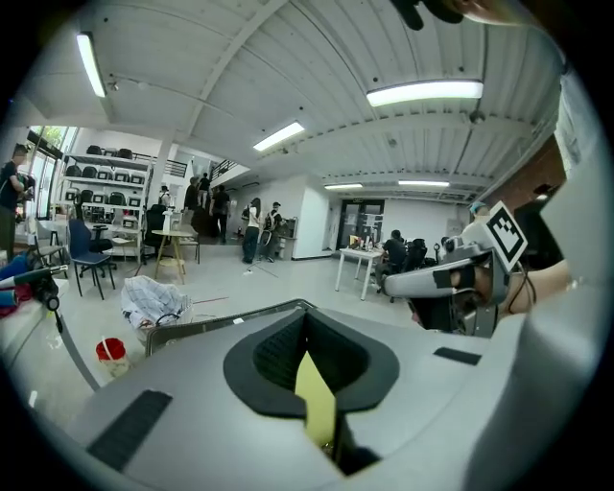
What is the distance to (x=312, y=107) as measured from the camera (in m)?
1.743

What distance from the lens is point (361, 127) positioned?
6.222 feet

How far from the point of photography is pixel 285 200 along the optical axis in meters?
4.660

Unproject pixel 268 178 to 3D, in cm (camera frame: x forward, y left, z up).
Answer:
(516.2, 136.3, 233.2)

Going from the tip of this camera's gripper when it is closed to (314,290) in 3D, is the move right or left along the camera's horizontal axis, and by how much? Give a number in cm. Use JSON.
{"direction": "right", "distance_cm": 16.5}

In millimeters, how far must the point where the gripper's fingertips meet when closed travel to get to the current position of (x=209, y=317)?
1629

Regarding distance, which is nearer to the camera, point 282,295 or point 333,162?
point 282,295

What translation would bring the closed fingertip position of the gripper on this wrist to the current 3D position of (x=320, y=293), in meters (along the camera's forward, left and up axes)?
(2.156, -0.267, -0.829)

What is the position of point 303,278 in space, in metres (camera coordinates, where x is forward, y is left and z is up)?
(2.883, 0.009, -0.787)

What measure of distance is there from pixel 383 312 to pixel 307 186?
12.535ft

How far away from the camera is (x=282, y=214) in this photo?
4.700 meters

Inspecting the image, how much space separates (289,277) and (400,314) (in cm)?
205.2

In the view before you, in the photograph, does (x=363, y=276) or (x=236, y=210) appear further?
(x=236, y=210)

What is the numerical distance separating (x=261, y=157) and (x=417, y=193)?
193.02 inches

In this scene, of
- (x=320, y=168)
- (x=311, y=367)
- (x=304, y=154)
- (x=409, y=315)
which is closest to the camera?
(x=311, y=367)

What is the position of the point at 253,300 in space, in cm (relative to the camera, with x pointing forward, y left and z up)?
(174.9, 65.7, -79.3)

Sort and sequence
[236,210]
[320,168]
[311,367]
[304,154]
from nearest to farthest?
1. [311,367]
2. [304,154]
3. [320,168]
4. [236,210]

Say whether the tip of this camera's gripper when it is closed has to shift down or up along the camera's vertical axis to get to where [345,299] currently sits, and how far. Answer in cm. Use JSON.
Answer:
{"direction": "down", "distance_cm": 89.7}

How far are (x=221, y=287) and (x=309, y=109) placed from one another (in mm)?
3018

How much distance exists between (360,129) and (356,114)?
0.853ft

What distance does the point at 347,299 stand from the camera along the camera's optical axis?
214.3 centimetres

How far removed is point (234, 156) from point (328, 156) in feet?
8.079

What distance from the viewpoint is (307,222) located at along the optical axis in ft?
14.952

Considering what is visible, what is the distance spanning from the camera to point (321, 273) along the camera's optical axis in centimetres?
337.5

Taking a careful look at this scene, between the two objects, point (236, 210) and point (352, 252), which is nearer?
point (352, 252)

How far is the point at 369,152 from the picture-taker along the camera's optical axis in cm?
270.5

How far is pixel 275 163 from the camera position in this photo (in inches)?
151.62
